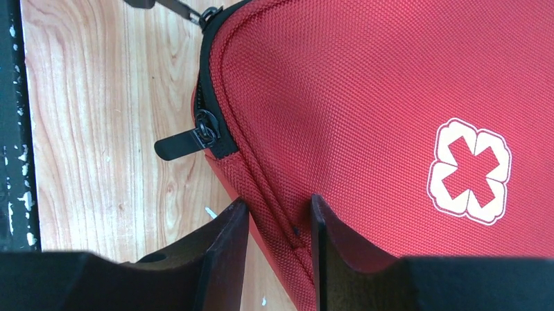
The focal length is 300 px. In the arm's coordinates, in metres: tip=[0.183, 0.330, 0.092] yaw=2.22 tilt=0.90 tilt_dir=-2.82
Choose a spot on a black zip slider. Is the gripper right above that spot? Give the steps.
Black zip slider: pixel (195, 140)
Where the gripper would land: (279, 203)
Error right in the picture ≈ -0.040 m
Error up in the picture ≈ 0.030 m
Picture right, in the arm's axes = (cos(yaw), sin(yaw)) = (cos(2.22), sin(2.22)) = (-0.605, 0.797)
Picture up, in the arm's axes = (-sin(yaw), cos(yaw)) = (-0.797, -0.605)
Move = error right × picture right + error up × picture up = -0.040 × (-0.605, 0.797) + 0.030 × (-0.797, -0.605) = (0.000, -0.050) m
Target = tip + move = (0.183, 0.330) + (0.000, -0.050) = (0.183, 0.280) m
Length of the move = √(0.000² + (-0.050)²) = 0.050 m
Lined up (within 0.02 m)? 0.050 ≥ 0.02, so no
